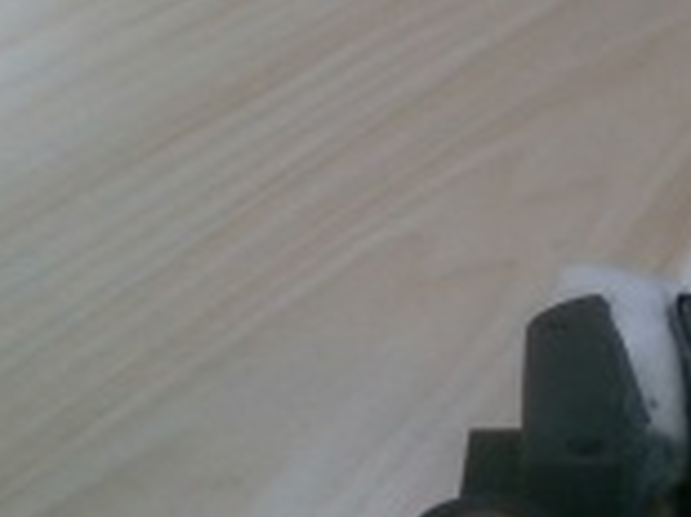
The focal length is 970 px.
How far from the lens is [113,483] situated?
0.648ft

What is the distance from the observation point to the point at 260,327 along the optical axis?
220 millimetres

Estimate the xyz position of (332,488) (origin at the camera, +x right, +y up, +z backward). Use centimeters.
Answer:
(-0.2, -4.6, -19.8)

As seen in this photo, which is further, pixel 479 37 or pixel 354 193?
pixel 479 37

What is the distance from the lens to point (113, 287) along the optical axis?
0.739ft

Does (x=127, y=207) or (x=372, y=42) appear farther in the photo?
(x=372, y=42)

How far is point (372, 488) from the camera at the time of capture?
0.650ft

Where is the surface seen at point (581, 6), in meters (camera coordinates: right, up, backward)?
(0.073, 0.078, -0.297)

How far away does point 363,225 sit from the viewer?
240 millimetres

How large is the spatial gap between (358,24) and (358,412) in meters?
0.12

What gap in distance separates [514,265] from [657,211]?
4.5cm

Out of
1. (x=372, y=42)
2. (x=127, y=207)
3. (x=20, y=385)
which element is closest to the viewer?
(x=20, y=385)

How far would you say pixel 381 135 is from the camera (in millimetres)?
258

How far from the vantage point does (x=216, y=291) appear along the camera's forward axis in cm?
22.6

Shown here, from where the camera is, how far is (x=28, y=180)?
242mm

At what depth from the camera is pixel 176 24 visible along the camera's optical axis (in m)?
0.28

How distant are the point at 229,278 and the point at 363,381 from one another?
3.9 centimetres

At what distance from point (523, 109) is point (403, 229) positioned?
57mm

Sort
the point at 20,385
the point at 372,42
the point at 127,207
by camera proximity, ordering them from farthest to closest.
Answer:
the point at 372,42 → the point at 127,207 → the point at 20,385

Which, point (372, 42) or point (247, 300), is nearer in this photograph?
point (247, 300)

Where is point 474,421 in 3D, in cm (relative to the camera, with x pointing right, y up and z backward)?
(2.8, -3.5, -20.8)

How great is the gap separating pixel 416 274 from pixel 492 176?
0.04 m

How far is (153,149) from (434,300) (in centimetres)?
7.9
